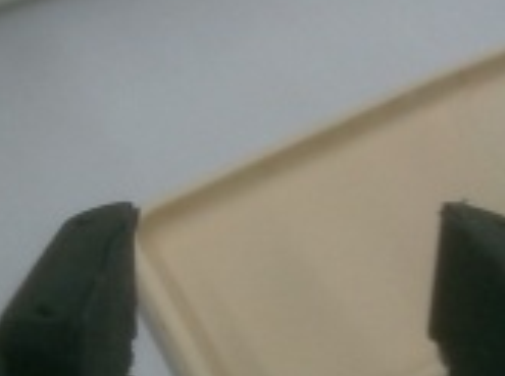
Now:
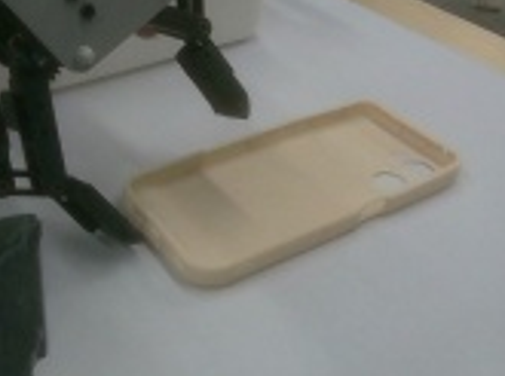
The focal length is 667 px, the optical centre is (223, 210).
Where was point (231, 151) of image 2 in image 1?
[319, 143]
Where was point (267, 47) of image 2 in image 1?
out of view
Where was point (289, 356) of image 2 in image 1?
out of view
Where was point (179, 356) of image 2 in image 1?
out of view
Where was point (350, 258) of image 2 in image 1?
out of view
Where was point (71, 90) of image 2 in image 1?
out of view
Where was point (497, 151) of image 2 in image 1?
out of view
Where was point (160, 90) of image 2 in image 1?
out of view
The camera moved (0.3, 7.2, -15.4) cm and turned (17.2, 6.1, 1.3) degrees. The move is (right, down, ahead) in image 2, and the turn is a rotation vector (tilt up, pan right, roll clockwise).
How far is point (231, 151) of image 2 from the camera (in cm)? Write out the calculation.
Match in image 1: (319, 143)
Lens distortion: small
With the camera's turn undone = (319, 143) rotated by (-17.2, -6.1, -1.3) degrees = (248, 344)
Disparity in y = 344 - 151 = 193 px
Pixels from centre = 344 - 210 = 134 px
Depth = (focal length * move down - pixels from centre * move ahead) / disparity = (667 * 7.2 - 134 * (-15.4)) / 193 = (4802.4 - (-2063.6)) / 193 = 6866 / 193 = 35.6 cm
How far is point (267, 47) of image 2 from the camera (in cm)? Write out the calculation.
Match in image 1: out of view, so can't triangulate
Depth by eye ~ 47.0 cm
